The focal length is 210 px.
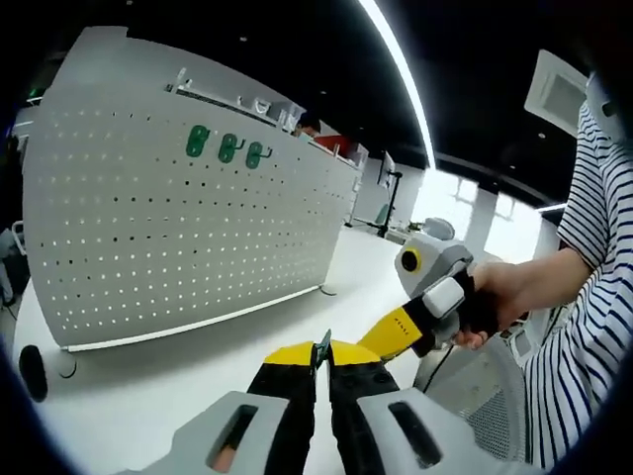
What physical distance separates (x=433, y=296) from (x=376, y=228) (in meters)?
2.258

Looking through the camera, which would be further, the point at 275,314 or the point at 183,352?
the point at 275,314

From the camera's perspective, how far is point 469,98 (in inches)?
67.75

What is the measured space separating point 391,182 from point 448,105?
169.5 cm

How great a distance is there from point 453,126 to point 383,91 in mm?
1328

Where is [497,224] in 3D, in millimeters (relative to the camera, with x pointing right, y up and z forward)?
(4500, 487, 3830)

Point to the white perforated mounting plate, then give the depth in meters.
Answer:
(178, 228), 0.249 meters

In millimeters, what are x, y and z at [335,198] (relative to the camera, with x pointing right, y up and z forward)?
(46, 118, 540)

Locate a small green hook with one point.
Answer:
[321,346]

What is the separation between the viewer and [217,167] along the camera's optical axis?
0.265 metres

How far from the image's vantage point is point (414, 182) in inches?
192.86

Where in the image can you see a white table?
(138, 381)

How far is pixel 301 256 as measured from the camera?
51.0cm

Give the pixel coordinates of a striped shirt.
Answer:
(593, 297)

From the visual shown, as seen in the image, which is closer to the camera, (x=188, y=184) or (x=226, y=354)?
(x=188, y=184)

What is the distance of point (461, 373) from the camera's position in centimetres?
25.8

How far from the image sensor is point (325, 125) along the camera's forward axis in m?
3.903

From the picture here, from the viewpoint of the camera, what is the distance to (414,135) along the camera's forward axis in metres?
3.505

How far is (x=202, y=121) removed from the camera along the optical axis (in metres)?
0.216

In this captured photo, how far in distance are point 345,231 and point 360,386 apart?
5.798 feet

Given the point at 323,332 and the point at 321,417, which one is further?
the point at 323,332

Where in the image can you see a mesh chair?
(475, 386)
